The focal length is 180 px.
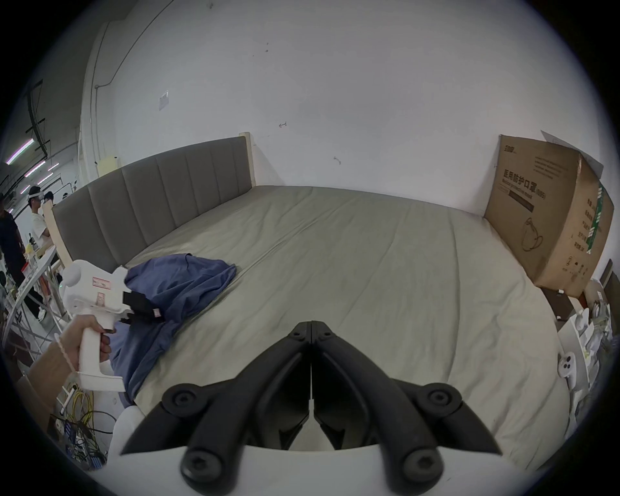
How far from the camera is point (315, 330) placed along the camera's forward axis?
0.310ft

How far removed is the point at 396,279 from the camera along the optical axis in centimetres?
39.4

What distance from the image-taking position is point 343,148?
35.36 inches

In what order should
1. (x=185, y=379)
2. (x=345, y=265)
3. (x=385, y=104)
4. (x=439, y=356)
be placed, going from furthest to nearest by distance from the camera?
(x=385, y=104)
(x=345, y=265)
(x=439, y=356)
(x=185, y=379)

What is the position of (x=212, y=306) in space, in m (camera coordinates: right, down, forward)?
(-0.205, 0.124, 0.342)

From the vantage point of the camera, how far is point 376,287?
1.235 feet

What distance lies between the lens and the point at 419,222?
63.6 centimetres

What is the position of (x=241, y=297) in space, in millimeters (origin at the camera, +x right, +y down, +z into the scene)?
(-148, 105, 368)

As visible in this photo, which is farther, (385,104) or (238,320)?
(385,104)

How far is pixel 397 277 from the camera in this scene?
39.8 centimetres

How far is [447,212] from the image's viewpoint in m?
0.743

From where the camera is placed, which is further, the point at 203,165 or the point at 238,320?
the point at 203,165

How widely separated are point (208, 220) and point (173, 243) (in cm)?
20.6

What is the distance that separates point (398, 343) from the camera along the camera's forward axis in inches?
10.40

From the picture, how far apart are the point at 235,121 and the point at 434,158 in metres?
1.259

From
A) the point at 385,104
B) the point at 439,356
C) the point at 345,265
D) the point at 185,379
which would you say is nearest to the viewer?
the point at 185,379

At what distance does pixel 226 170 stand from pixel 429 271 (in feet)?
3.500

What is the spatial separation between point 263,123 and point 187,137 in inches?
33.52

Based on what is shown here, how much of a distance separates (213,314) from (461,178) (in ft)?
3.913

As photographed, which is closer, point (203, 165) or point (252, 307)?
point (252, 307)

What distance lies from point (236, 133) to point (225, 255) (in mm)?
1036

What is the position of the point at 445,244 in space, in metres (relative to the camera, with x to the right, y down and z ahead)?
(0.449, -0.013, 0.502)

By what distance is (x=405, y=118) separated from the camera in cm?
68.4
